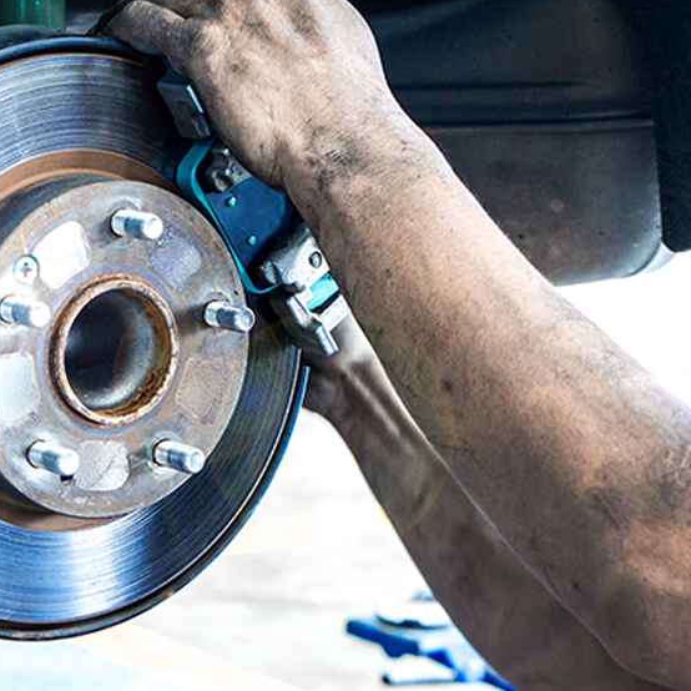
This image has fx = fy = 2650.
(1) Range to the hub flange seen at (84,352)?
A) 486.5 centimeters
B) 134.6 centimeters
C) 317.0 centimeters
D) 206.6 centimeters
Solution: B) 134.6 centimeters
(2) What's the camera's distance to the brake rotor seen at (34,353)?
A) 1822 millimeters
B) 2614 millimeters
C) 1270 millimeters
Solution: C) 1270 millimeters
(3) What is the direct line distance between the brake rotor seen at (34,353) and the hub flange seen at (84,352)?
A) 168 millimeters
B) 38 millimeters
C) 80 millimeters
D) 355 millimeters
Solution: C) 80 millimeters
